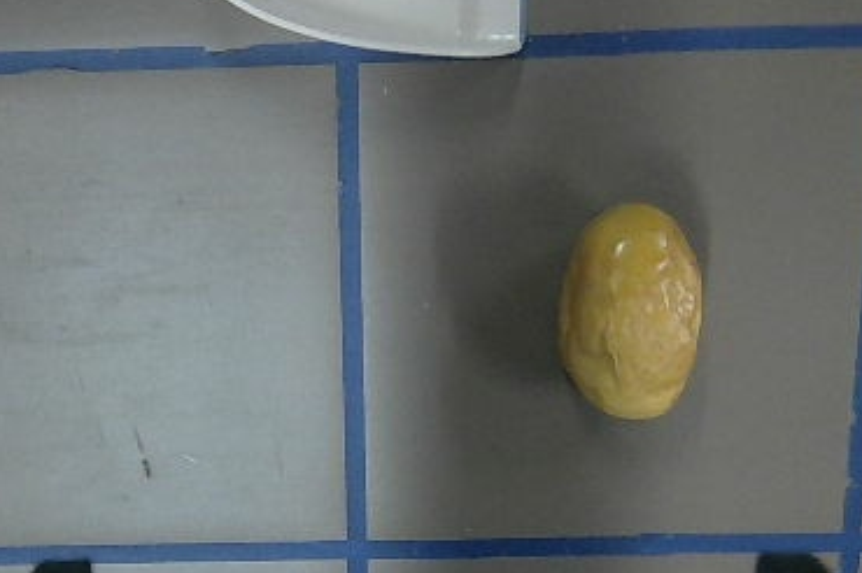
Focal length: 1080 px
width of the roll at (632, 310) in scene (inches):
2
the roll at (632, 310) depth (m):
0.44
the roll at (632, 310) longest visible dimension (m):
0.09
